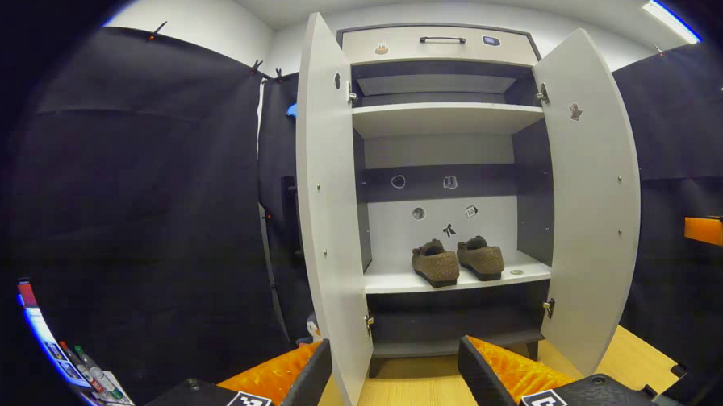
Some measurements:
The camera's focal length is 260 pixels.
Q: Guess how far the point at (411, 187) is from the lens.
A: 0.790 meters
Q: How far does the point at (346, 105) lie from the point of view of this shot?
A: 0.501 meters
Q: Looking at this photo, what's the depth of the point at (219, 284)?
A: 0.843 meters
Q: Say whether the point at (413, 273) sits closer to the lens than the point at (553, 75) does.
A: No
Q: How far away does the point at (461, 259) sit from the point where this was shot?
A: 0.601 meters
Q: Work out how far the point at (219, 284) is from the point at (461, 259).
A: 0.871 meters
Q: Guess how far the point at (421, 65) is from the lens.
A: 0.555 meters
